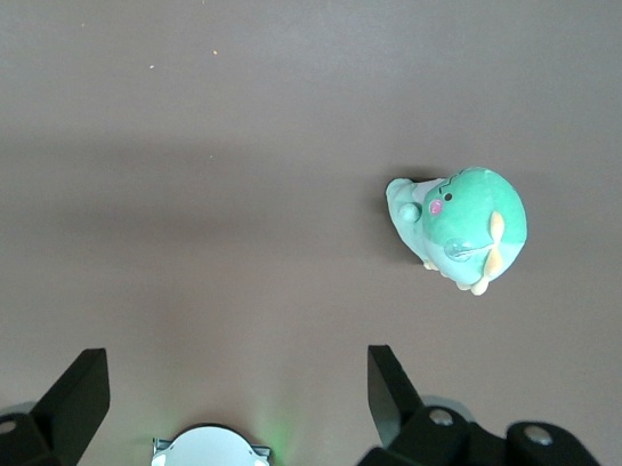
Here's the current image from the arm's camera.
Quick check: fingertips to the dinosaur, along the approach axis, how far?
27.4 cm
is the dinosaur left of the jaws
no
